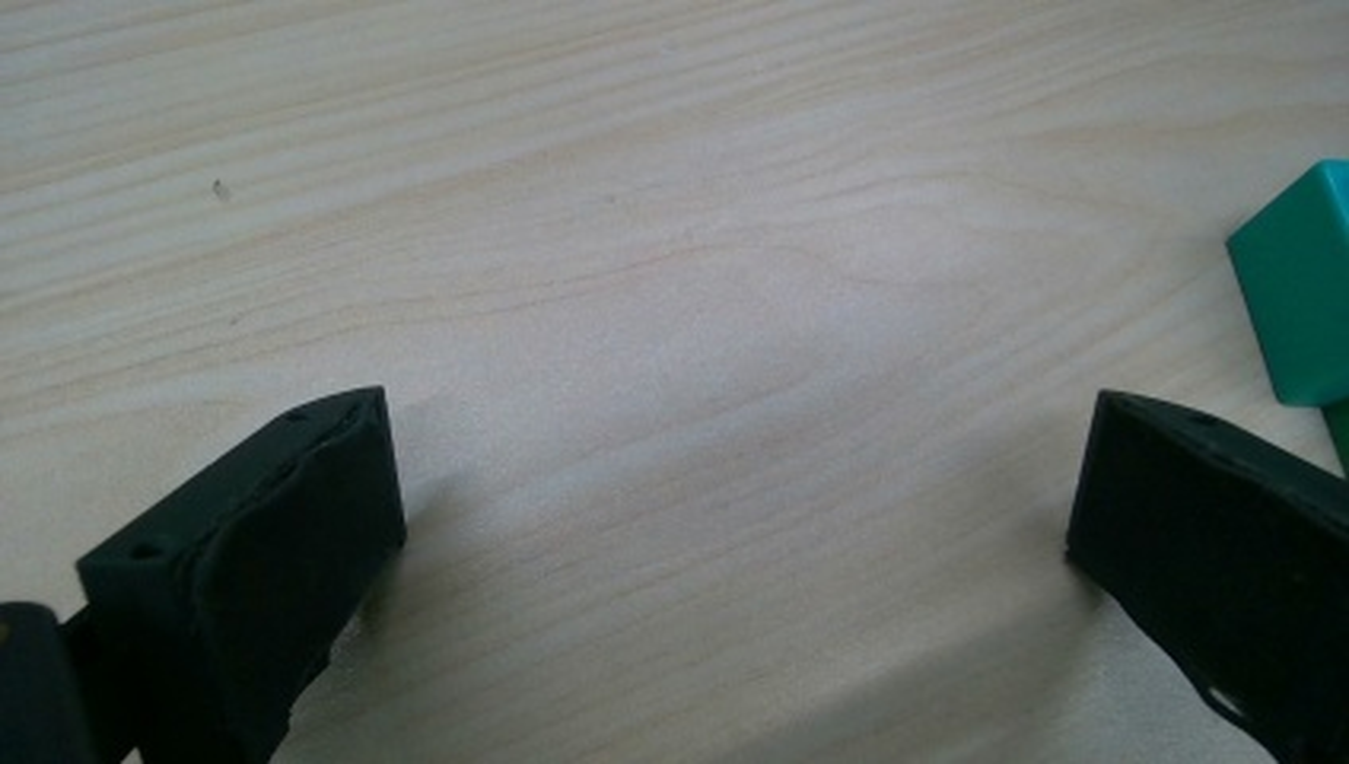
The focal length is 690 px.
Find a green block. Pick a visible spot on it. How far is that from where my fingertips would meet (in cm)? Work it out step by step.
Where the fingertips would meet: at (732, 428), depth ≈ 11.4 cm
Green block: at (1290, 246), depth ≈ 10.5 cm
Ahead = object depth - fingertip depth = 10.5 - 11.4 = -0.9 cm
Right of the fingertips ≈ 8.5 cm
Down from the fingertips ≈ -2.8 cm
Total distance = √(ahead² + right² + down²) = √((-0.9)² + 8.5² + (-2.8)²) = 9.0 cm
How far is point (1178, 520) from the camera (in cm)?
7.0
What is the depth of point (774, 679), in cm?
8.8
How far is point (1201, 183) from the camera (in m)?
0.124
